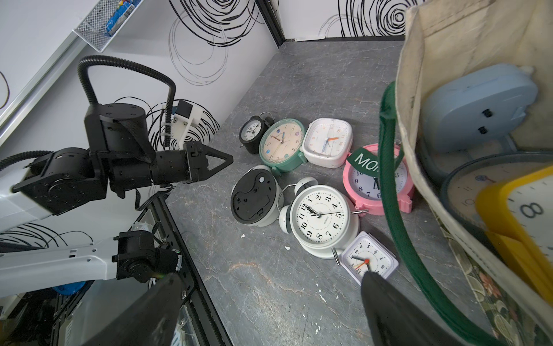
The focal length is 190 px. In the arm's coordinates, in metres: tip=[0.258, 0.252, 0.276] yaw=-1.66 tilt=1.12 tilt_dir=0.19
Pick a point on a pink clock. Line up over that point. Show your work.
Pink clock: at (361, 185)
Where the gripper would land: (359, 302)
Offset right in the image ≈ 0.045 m
Offset up in the image ≈ 0.157 m
Image right, in the arm's axes = (cos(yaw), sin(yaw)) = (cos(-1.66), sin(-1.66)) = (-0.089, -0.996)
Image up, in the arm's axes = (-sin(yaw), cos(yaw)) = (0.996, -0.089)
Move = offset right * image right + offset up * image up = 0.045 * (-0.089, -0.996) + 0.157 * (0.996, -0.089) = (0.152, -0.059) m
Goal = tip + move = (0.258, 0.252) + (0.152, -0.059) = (0.410, 0.193) m
Length of the move = sqrt(0.152^2 + (-0.059)^2) = 0.163 m
Lined up before the move (within 0.02 m)? 0.163 >= 0.02, so no
